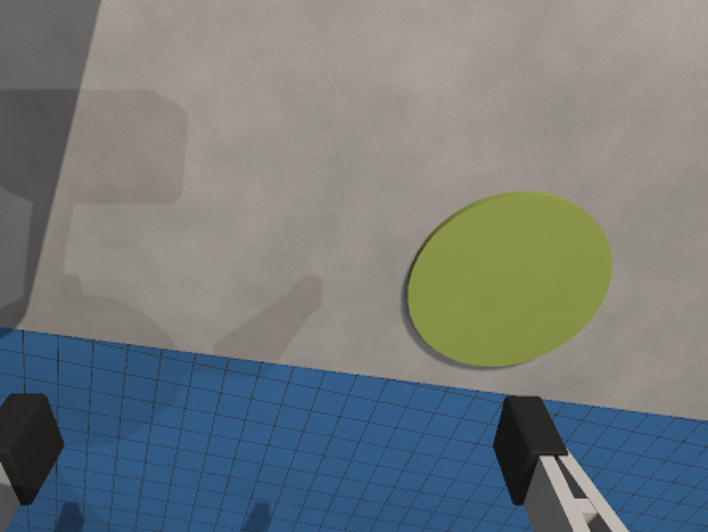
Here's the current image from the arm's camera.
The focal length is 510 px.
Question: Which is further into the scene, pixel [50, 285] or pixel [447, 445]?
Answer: Depth comparison of pixel [50, 285] and pixel [447, 445]: the farther is pixel [447, 445].

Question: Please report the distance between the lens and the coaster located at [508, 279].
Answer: The camera is separated from the coaster located at [508, 279] by 9.3 in.

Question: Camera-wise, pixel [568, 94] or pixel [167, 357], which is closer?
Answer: Measured from the camera, the closer of pixel [568, 94] and pixel [167, 357] is pixel [568, 94].

